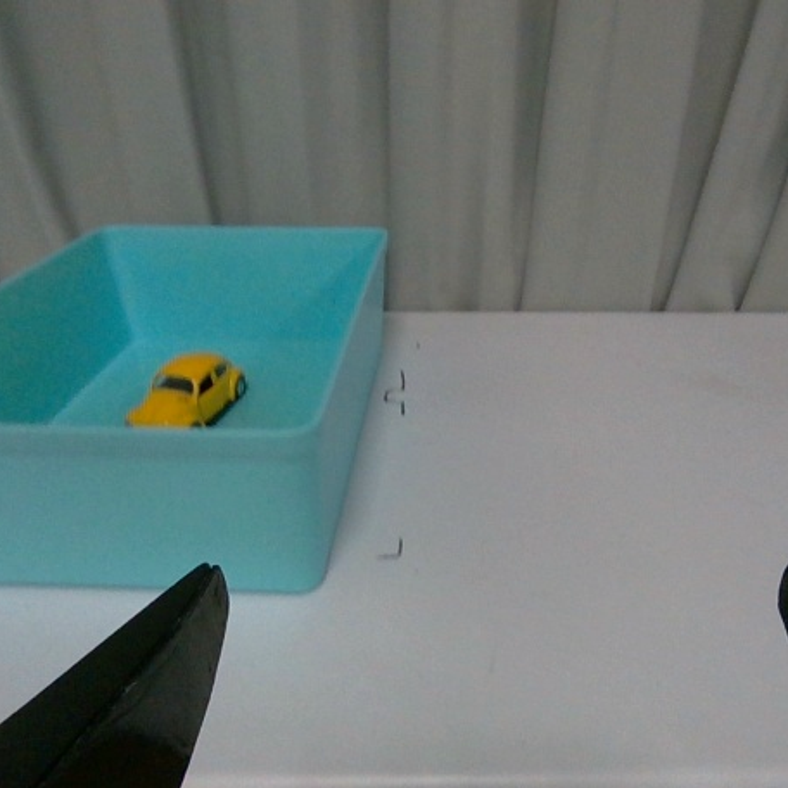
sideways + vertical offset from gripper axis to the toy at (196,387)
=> Shift 16.8cm left and 14.3cm down.
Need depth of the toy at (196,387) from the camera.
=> I'd estimate 46.9cm.
